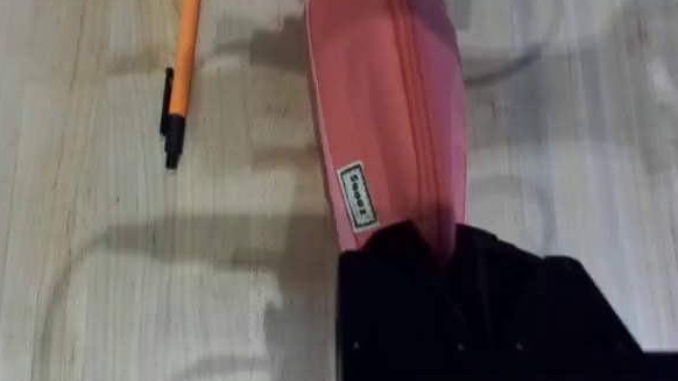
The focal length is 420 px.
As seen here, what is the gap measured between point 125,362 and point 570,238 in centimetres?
29.1

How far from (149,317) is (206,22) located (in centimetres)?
18.9

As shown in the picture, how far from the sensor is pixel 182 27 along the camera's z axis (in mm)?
268

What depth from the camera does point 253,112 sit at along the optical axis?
273 millimetres

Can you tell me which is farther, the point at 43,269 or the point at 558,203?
the point at 558,203

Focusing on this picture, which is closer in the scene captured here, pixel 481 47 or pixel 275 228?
pixel 275 228

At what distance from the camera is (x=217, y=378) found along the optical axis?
240 mm

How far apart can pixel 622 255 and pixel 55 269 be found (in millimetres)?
362

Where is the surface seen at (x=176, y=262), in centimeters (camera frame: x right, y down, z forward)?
(-9.6, 4.3, 24.8)

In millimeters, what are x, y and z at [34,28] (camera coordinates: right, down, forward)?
(-189, -100, 261)

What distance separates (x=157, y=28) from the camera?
0.273 metres

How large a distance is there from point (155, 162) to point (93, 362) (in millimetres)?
119

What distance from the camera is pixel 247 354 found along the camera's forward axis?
245mm

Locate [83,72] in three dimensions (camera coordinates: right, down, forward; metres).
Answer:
(-0.158, -0.073, 0.260)

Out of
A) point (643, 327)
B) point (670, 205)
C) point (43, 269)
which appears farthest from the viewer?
point (670, 205)

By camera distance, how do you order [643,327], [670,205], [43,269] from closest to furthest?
[43,269] → [643,327] → [670,205]

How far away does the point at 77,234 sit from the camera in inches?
9.55

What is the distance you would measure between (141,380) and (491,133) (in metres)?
0.268

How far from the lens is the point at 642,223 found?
0.302m

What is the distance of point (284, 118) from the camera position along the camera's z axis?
0.275 metres

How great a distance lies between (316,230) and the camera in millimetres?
265

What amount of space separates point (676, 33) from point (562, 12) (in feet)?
0.314
